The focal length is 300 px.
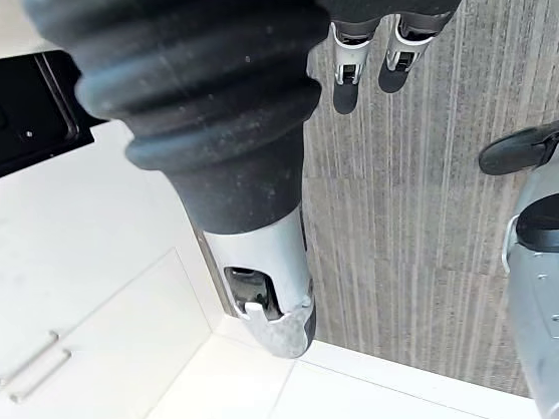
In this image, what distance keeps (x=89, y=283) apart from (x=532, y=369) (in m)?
0.90

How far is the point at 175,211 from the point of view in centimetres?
109.2

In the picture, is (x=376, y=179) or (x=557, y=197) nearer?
(x=557, y=197)

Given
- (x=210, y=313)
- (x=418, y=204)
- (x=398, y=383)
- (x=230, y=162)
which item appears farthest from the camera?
(x=210, y=313)

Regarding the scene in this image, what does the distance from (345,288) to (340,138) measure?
40.2 centimetres

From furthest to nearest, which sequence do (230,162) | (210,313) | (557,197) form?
(210,313)
(557,197)
(230,162)

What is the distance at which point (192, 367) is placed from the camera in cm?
105.5

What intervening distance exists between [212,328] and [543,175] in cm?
116.0

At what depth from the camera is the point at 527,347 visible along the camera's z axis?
21.8 centimetres

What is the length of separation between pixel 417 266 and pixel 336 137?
0.35 metres

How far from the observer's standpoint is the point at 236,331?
1.19 m

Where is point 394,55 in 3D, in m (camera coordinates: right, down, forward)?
(0.064, -0.086, 0.170)

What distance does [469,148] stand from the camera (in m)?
0.56

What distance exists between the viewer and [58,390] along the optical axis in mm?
736

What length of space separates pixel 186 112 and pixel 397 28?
0.13 meters

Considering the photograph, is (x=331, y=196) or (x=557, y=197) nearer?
(x=557, y=197)

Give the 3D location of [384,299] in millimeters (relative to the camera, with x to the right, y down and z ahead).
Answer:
(270, 230, 778)

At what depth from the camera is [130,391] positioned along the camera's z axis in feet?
3.12

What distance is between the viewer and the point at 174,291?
44.15 inches

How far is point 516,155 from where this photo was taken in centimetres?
52.6

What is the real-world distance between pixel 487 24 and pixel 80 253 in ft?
3.19

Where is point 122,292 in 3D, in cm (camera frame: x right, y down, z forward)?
(-46.6, 24.7, 90.4)

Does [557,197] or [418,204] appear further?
[418,204]
